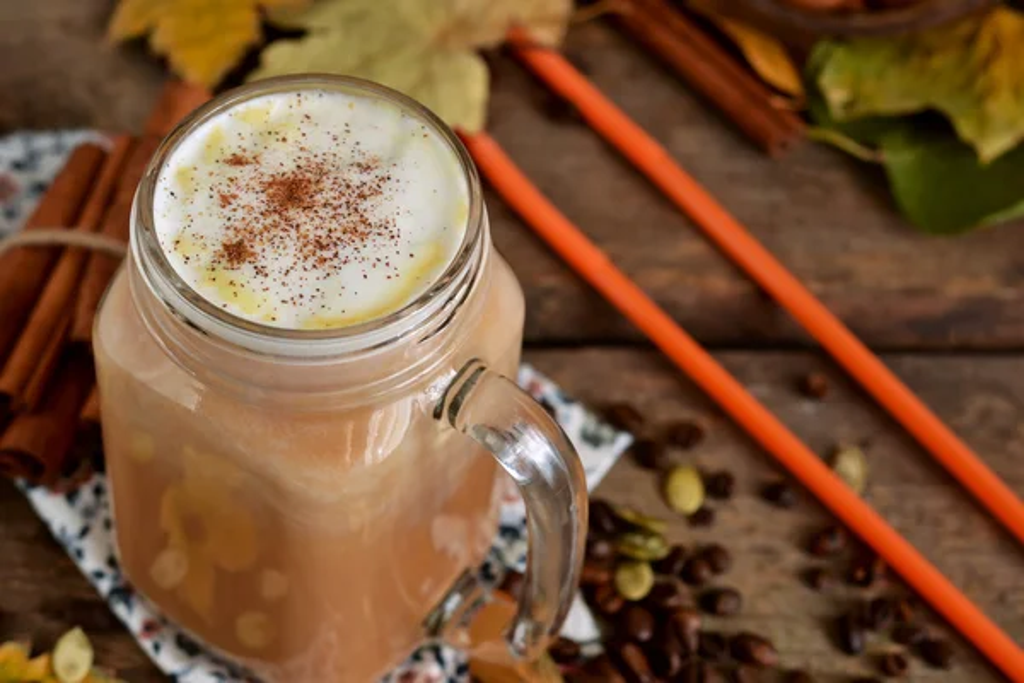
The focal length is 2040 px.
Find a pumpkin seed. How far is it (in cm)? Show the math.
Position in the image: (640, 519)
Edges: (611, 507), (666, 528)
Size in pixels = sqrt((666 - 611)**2 + (528 - 507)**2) = 59 px
Physical size ~ 1.5 cm
Depth = focal length * physical size / size in pixels = 2040 * 1.5 / 59 = 51.9 cm
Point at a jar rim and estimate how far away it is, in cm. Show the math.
Position in the image: (299, 337)
Edges: (132, 241), (483, 231)
Size in pixels = sqrt((483 - 132)**2 + (241 - 231)**2) = 351 px
Physical size ~ 6.7 cm
Depth = focal length * physical size / size in pixels = 2040 * 6.7 / 351 = 38.9 cm
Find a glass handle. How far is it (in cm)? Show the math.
Position in the image: (538, 490)
Edges: (477, 361), (555, 634)
Size in pixels = sqrt((555 - 477)**2 + (634 - 361)**2) = 284 px
Physical size ~ 5.7 cm
Depth = focal length * physical size / size in pixels = 2040 * 5.7 / 284 = 40.9 cm
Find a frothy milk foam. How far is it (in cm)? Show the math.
Position in the image: (311, 210)
Edges: (154, 210), (468, 204)
Size in pixels = sqrt((468 - 154)**2 + (210 - 204)**2) = 314 px
Physical size ~ 6.3 cm
Depth = focal length * physical size / size in pixels = 2040 * 6.3 / 314 = 40.9 cm
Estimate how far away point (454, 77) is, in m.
0.566
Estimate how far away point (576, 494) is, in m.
0.416
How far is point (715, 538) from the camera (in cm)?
51.9
